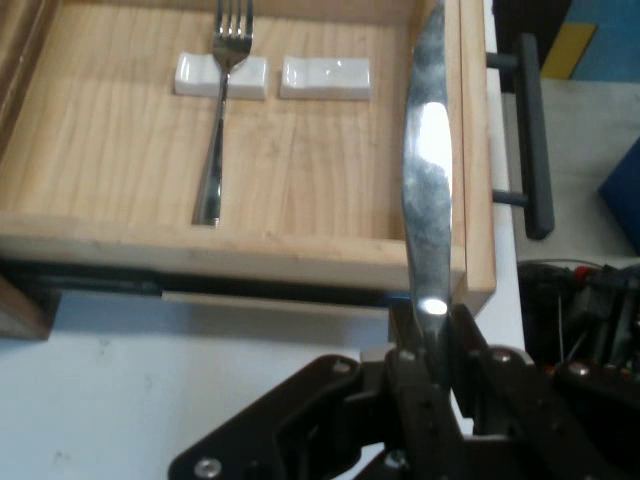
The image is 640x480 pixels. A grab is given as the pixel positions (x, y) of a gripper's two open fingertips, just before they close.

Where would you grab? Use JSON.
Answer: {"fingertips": [[323, 119], [325, 48]]}

